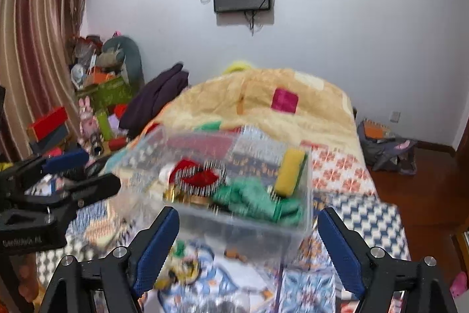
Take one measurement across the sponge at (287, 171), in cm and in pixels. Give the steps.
Real size ~ 2.9 cm
Edge pixels: (278, 169), (299, 175)
Apparent size = sqrt((299 - 278)**2 + (175 - 169)**2) = 22 px
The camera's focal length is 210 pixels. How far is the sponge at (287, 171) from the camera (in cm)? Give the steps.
Depth = focal length * real size / apparent size = 210 * 2.9 / 22 = 27.7 cm
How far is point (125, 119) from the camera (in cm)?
79.0
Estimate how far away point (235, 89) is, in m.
0.692
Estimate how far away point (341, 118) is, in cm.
64.5
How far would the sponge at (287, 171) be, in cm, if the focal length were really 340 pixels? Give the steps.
Depth = focal length * real size / apparent size = 340 * 2.9 / 22 = 44.8 cm
